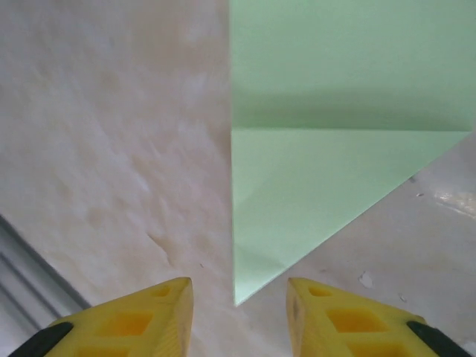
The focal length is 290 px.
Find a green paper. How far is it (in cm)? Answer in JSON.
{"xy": [354, 92], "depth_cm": 12.8}
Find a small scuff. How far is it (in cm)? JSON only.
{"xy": [366, 280], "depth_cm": 13.5}
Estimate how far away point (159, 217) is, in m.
0.18
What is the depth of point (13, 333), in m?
0.27
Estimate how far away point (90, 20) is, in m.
0.18
